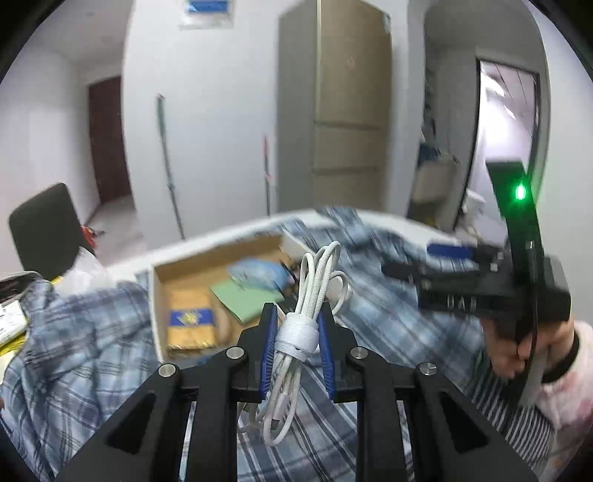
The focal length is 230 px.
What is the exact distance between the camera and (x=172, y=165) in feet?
3.721

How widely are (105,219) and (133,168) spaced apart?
219.5 centimetres

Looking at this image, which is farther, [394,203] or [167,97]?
[394,203]

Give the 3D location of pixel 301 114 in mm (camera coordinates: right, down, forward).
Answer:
(29, -703, 1031)

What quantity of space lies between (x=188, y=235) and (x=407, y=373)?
4.989 feet

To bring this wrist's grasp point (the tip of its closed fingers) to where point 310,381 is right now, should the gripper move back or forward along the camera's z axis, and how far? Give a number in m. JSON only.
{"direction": "forward", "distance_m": 0.086}

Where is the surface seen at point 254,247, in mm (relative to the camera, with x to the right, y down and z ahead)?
(-73, -4, 394)

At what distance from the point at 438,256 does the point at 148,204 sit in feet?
4.718

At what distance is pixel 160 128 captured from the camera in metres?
0.979

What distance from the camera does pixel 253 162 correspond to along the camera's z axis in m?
1.382

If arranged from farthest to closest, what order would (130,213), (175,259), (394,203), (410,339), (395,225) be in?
(130,213) > (394,203) > (395,225) > (175,259) > (410,339)

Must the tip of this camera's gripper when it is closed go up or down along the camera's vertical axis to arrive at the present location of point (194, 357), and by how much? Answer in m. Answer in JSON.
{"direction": "down", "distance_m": 0.071}

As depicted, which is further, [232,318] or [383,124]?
[383,124]

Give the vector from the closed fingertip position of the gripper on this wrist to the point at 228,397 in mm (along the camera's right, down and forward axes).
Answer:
(-19, 8, -76)

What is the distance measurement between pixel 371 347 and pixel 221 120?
1375 millimetres

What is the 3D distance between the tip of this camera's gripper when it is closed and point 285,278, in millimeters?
190

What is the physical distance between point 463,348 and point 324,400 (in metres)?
0.205

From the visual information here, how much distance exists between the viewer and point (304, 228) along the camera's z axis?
1.693ft

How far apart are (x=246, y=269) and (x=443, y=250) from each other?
0.261 m

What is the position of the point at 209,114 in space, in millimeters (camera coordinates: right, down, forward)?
(-510, -798, 1092)

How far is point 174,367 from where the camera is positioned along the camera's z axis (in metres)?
0.064

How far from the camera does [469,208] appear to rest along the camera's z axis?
2206 mm

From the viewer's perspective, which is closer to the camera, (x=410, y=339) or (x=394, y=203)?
(x=410, y=339)

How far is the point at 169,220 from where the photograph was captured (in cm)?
127.4

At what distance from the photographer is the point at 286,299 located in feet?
0.971

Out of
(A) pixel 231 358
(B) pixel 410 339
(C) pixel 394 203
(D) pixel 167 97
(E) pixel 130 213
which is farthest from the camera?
(E) pixel 130 213

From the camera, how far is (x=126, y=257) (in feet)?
5.430
